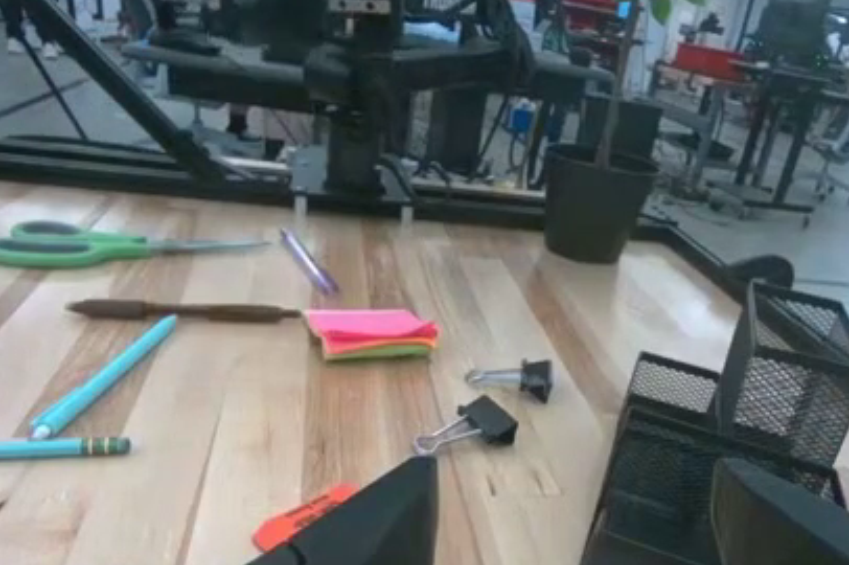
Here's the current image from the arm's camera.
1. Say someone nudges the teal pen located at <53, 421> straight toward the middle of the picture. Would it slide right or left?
Right.
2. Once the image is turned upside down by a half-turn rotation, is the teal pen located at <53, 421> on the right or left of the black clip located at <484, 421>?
Right.
